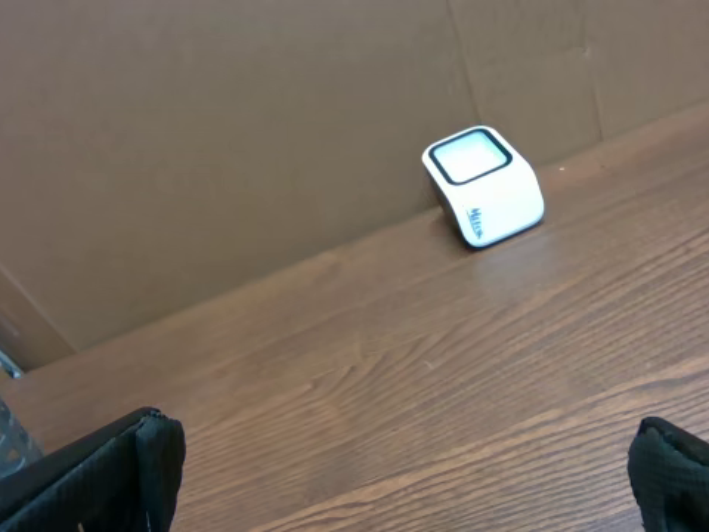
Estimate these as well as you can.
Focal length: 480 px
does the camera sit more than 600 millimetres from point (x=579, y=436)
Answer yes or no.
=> No.
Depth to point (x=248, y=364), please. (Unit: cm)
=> Around 47.9 centimetres.
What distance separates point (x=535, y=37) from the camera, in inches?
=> Around 21.0 inches.
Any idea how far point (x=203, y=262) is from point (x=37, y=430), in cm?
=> Around 25.9 centimetres.
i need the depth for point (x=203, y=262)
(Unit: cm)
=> Around 67.1 centimetres.
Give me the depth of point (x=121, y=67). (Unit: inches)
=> Around 21.9 inches.
